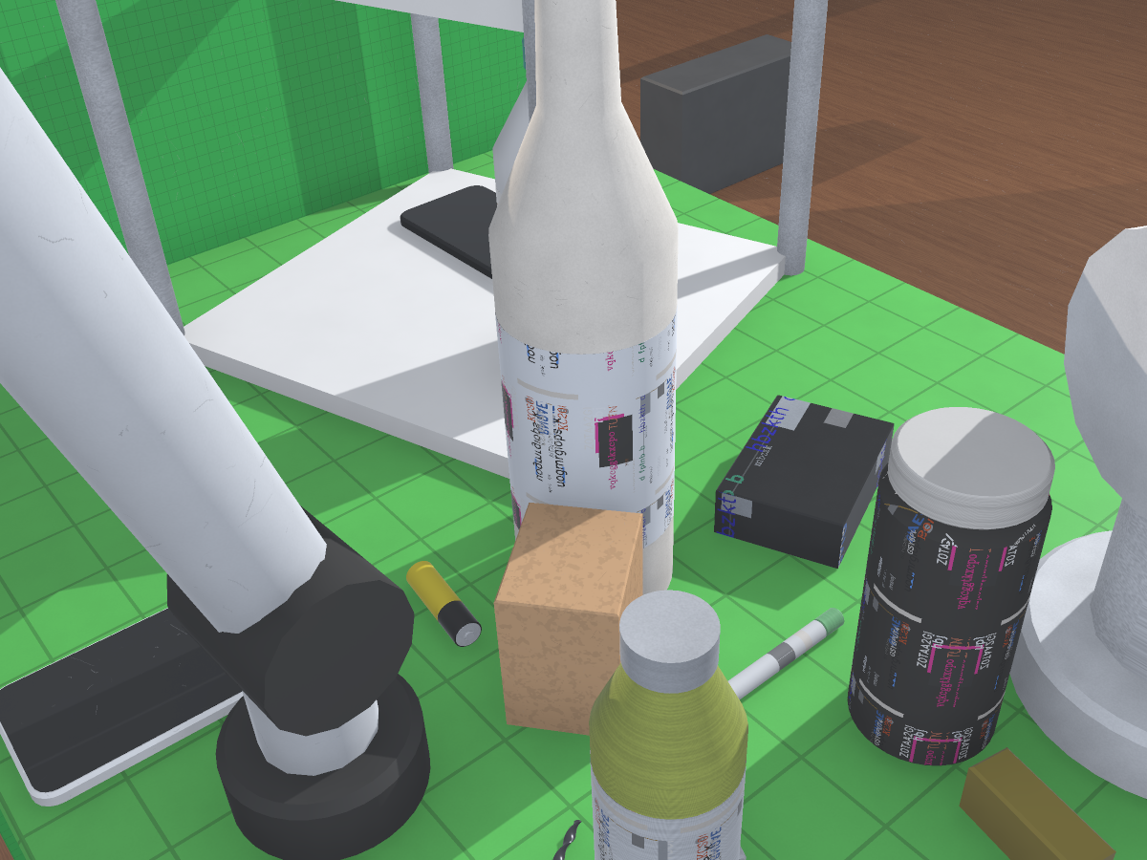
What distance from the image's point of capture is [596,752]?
1.238 ft

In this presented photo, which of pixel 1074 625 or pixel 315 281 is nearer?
pixel 1074 625

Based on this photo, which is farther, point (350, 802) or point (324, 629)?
point (350, 802)

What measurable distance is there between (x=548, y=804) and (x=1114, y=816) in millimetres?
221

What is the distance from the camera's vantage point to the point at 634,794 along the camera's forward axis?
1.218 feet

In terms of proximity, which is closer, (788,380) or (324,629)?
(324,629)

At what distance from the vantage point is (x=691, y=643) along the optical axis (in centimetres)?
35.3

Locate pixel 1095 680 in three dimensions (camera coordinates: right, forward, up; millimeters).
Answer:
(208, 479, -100)

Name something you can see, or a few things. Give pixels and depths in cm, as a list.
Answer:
- bottle [668, 739]: 36.1 cm
- battery [443, 604]: 55.7 cm

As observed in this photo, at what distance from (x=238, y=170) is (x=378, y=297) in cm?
17.1

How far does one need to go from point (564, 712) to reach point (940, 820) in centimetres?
15.5

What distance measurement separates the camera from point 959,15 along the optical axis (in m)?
3.181

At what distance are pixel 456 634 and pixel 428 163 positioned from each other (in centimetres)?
50.2

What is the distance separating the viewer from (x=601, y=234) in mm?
449

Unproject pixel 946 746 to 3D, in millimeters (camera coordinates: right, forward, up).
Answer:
(148, 477, -126)

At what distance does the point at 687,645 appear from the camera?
0.352 meters

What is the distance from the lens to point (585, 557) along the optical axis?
1.608ft

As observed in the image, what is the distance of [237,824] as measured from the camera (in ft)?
1.554
